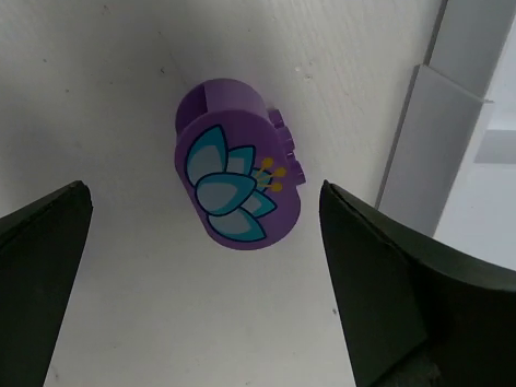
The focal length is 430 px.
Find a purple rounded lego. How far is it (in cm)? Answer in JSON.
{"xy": [237, 166], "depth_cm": 14.6}
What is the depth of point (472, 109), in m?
0.169
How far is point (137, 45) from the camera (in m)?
0.188
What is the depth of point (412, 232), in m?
0.100
